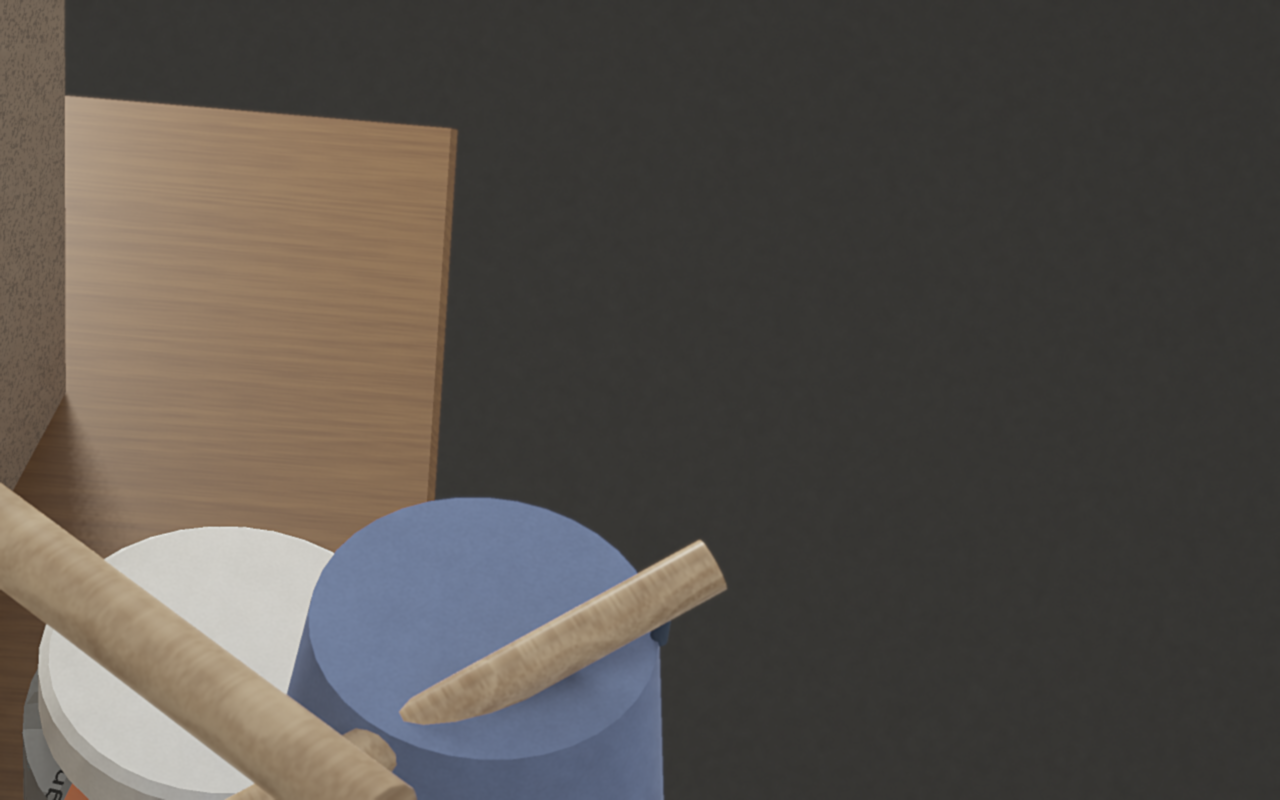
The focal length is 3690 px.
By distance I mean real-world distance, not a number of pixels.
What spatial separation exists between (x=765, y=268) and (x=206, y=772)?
1482 mm

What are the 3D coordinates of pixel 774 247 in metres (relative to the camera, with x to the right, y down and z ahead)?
(0.080, -0.090, 2.184)

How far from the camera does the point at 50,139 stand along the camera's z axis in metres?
0.879

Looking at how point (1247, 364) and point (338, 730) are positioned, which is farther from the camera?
point (1247, 364)

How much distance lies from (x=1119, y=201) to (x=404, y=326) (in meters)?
1.318

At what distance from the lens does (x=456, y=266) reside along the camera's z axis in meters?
2.142

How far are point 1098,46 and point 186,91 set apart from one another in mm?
582

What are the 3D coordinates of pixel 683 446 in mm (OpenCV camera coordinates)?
(24, 26, 2057)

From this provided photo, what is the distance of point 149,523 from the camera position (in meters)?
0.921

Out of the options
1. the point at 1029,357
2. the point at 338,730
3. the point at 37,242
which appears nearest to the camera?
the point at 338,730

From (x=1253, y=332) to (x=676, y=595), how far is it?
1.633 m

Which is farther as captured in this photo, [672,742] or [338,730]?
[672,742]

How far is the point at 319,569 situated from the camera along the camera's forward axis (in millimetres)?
743

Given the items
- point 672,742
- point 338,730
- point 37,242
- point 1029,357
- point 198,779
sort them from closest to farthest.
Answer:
point 338,730
point 198,779
point 37,242
point 672,742
point 1029,357

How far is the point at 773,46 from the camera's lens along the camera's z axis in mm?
2319

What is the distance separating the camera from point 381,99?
224.2 centimetres

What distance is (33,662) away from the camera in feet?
2.903

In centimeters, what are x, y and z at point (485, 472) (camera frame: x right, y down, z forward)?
(-8.5, 4.0, 202.6)

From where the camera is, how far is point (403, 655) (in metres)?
0.586

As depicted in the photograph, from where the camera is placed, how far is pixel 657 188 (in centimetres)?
221.0

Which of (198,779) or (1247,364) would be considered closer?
(198,779)

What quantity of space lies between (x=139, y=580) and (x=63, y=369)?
0.711 feet

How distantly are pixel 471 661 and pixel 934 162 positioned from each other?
1692 millimetres
